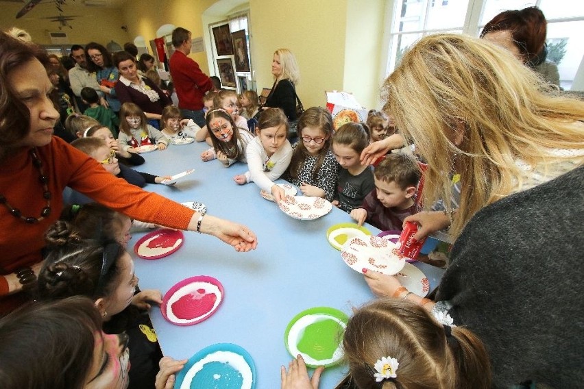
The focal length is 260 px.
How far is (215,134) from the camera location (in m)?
2.31

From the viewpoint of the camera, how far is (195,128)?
3.35m

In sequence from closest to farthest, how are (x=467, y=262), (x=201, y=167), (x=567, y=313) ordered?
(x=567, y=313)
(x=467, y=262)
(x=201, y=167)

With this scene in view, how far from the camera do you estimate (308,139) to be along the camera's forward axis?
2023 mm

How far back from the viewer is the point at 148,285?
112 centimetres

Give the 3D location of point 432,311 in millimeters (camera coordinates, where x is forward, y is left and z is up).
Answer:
(817, -435, -363)

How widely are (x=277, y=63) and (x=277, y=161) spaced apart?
1945 mm

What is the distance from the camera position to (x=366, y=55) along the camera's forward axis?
3.60 meters

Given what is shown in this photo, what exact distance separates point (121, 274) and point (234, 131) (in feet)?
5.16

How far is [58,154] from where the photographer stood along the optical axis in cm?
112

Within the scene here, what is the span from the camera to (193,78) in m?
3.79

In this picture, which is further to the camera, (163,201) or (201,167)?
(201,167)

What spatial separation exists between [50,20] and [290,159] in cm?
1210

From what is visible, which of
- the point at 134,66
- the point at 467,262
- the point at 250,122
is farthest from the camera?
the point at 250,122

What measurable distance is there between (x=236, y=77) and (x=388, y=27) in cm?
435

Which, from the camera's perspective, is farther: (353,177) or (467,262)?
(353,177)

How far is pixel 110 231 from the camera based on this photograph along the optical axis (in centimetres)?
121

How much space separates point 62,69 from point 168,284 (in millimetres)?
6215

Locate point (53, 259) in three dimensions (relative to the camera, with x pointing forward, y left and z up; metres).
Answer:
(0.92, 0.83, -0.22)

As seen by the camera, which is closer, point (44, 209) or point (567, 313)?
point (567, 313)

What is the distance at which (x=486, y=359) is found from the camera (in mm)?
664

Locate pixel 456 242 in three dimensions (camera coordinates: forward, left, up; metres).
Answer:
(0.71, -0.44, -0.13)

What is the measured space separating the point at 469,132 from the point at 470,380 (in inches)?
24.3
